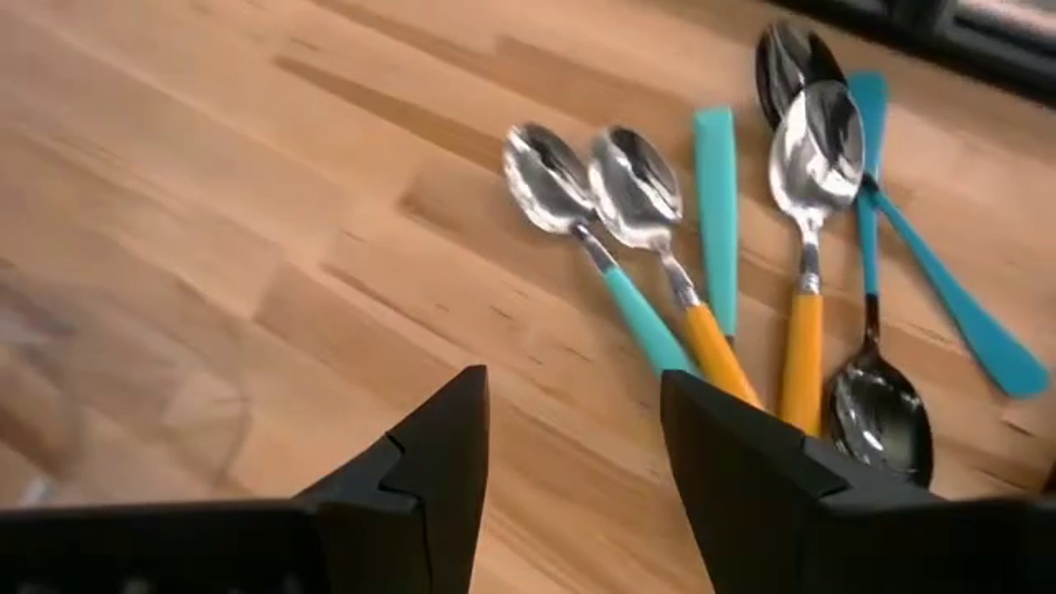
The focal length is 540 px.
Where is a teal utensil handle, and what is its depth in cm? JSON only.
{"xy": [713, 122], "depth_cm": 24.8}
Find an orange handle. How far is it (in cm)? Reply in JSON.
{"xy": [720, 365], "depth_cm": 23.3}
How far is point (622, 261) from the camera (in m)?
0.26
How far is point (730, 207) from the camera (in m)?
0.25
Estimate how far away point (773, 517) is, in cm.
6.6
